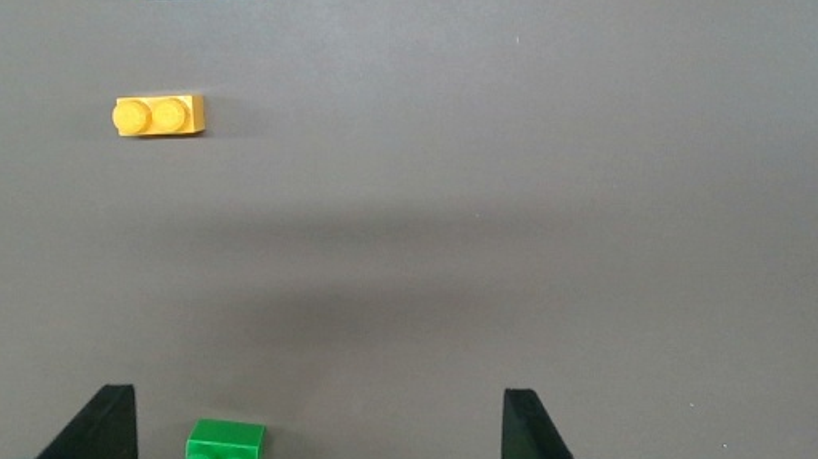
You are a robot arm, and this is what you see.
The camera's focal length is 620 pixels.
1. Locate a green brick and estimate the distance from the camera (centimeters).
226,453, 53.4 centimeters
